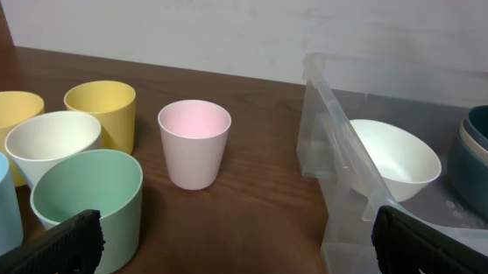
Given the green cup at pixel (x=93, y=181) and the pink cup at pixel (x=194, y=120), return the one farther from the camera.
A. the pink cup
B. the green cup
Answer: A.
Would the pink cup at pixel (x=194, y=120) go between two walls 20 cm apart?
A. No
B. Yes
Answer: B.
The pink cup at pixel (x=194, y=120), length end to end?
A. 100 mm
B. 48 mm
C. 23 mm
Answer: A.
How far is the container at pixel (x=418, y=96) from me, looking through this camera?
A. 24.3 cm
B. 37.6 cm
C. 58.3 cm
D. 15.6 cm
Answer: B.
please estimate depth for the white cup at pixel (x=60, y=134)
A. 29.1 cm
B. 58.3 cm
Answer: A.
